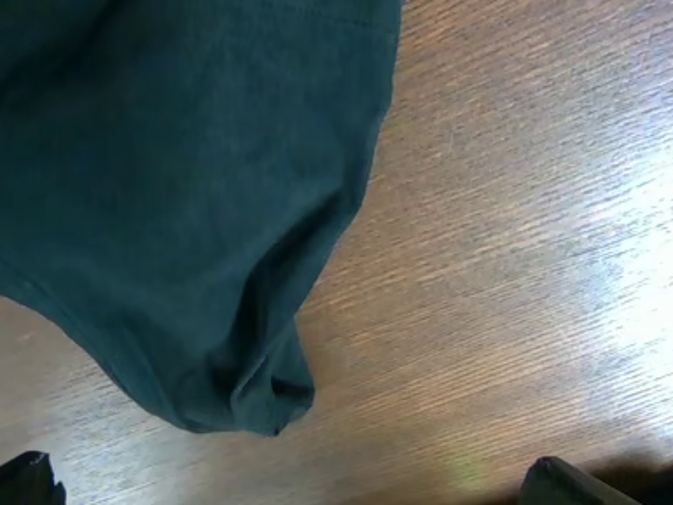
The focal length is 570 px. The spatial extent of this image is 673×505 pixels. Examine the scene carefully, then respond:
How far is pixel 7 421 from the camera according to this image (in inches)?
10.85

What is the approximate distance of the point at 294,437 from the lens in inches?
10.67

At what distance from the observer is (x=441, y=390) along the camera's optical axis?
258 millimetres

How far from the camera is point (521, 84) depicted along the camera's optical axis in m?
0.212

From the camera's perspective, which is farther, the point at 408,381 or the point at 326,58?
the point at 408,381

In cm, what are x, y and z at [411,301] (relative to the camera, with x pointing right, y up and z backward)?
(3.1, -2.1, -24.3)

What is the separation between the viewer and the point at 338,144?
212 millimetres

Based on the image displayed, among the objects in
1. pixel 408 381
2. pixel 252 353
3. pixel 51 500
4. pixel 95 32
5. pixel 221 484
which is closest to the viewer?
pixel 51 500

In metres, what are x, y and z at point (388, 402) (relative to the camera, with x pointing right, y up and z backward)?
(0.024, -0.069, -0.262)

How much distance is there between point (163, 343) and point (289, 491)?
0.108m

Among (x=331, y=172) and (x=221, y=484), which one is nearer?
(x=331, y=172)

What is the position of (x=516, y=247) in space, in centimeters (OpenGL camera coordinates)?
(7.1, 0.2, -23.3)

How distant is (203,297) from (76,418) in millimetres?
111

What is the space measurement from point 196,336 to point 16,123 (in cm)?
10.9

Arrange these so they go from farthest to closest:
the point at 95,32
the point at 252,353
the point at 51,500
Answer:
the point at 252,353 > the point at 95,32 > the point at 51,500

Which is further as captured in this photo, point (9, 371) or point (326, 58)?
point (9, 371)

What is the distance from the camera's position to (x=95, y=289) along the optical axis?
22.7 centimetres

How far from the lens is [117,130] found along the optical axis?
207 millimetres

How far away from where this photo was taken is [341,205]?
0.220m

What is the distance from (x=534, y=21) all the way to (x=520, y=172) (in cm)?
5.2

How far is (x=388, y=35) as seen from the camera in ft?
0.653

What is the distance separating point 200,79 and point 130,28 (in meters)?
0.029

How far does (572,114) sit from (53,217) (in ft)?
0.663
